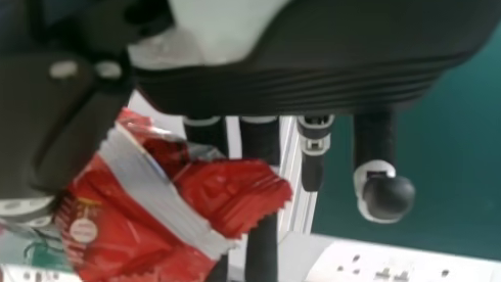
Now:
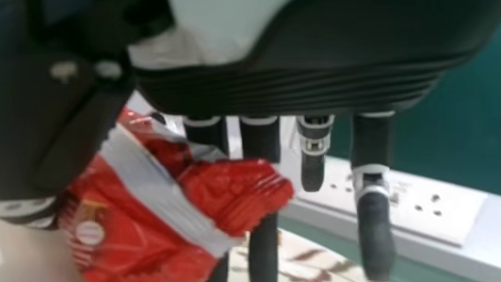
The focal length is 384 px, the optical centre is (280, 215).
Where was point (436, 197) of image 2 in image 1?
[445, 272]
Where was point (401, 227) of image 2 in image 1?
out of view
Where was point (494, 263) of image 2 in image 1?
out of view
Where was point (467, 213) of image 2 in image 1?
out of view
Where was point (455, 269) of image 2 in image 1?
out of view
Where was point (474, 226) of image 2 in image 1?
out of view
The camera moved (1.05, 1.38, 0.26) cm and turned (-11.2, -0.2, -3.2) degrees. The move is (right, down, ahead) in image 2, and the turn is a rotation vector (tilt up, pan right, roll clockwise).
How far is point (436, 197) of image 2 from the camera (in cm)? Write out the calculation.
Match in image 1: (445, 272)
Lens distortion: too large to triangulate
Depth ≈ 40.8 cm
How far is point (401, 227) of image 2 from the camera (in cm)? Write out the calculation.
Match in image 1: out of view, so can't triangulate
Depth ≈ 37.7 cm
